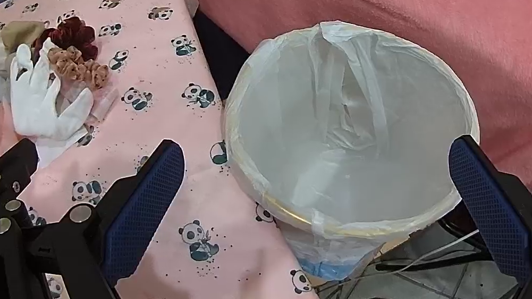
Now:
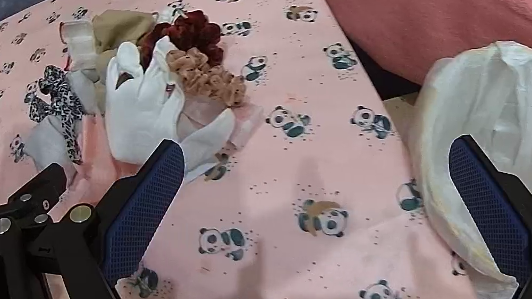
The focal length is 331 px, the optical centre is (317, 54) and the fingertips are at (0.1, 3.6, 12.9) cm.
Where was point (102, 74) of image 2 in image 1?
[9, 71]
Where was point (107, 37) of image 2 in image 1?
[12, 43]
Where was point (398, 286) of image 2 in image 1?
[208, 226]
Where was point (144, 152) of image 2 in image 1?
[35, 125]
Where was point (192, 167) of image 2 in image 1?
[69, 136]
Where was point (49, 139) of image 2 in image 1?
out of view
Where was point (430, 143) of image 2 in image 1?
[236, 109]
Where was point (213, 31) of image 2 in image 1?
[87, 32]
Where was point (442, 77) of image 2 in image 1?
[257, 55]
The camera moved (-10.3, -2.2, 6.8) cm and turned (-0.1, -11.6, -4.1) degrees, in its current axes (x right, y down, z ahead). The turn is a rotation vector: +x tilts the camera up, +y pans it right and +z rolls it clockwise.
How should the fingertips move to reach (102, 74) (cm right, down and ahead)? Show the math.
Match in image 1: (9, 71)
Lens distortion: too large to triangulate
Depth ≈ 25.2 cm
Right of the camera ≈ -19.4 cm
Down from the camera ≈ 1.8 cm
Offset = (right, down, depth) - fingertips = (-19.4, 1.8, 25.2) - (0.1, 3.6, 12.9) = (-19.5, -1.8, 12.3) cm
Would closing now pinch that exact spot? no
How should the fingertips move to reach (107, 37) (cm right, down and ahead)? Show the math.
Match in image 1: (12, 43)
Lens distortion: too large to triangulate
Depth ≈ 25.2 cm
Right of the camera ≈ -18.8 cm
Down from the camera ≈ -1.5 cm
Offset = (right, down, depth) - fingertips = (-18.8, -1.5, 25.2) - (0.1, 3.6, 12.9) = (-18.9, -5.1, 12.3) cm
Would closing now pinch that exact spot? no
